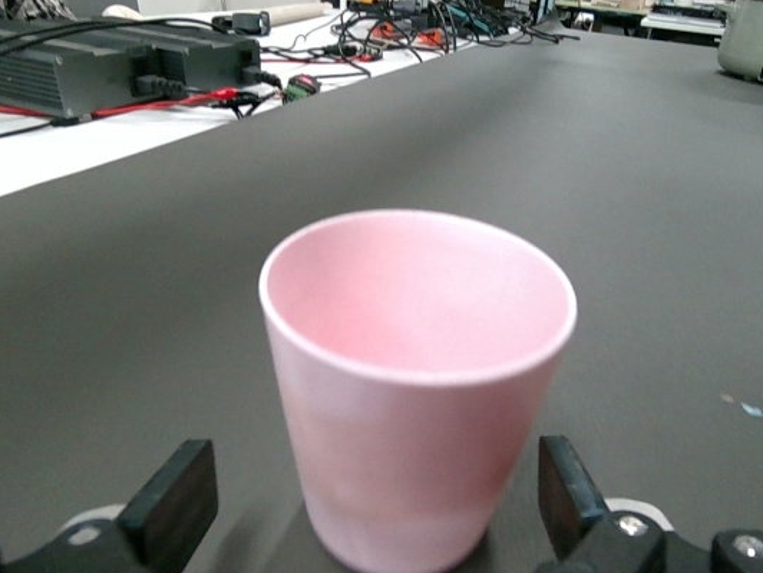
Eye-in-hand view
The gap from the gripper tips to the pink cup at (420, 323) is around 46 millimeters.
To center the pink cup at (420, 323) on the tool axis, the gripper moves 12 millimeters right and 43 millimeters up.
